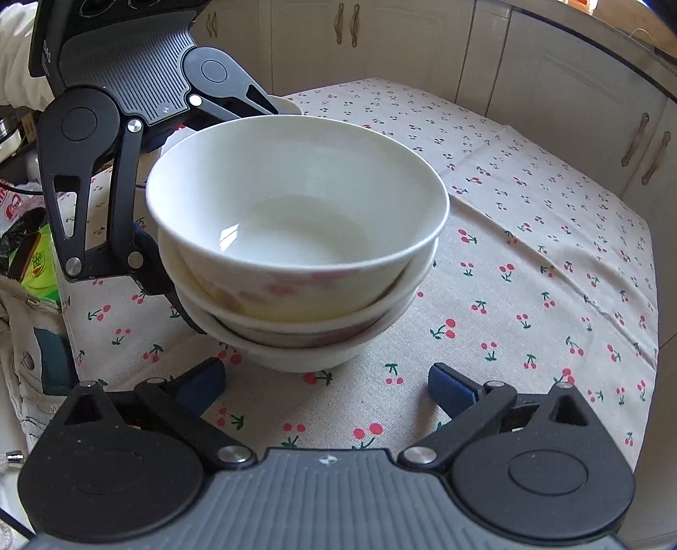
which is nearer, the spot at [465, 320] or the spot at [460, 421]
the spot at [460, 421]
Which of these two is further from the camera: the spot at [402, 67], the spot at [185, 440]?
the spot at [402, 67]
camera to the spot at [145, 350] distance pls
about 158 mm
